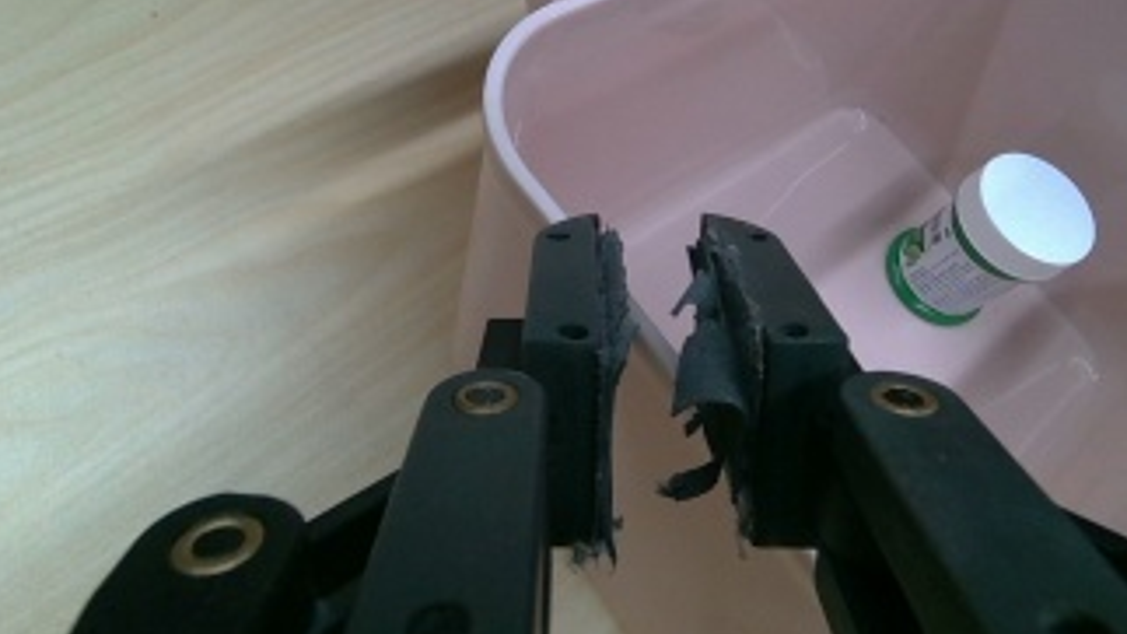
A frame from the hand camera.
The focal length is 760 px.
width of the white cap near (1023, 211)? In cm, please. 3.8
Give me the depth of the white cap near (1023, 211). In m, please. 0.233
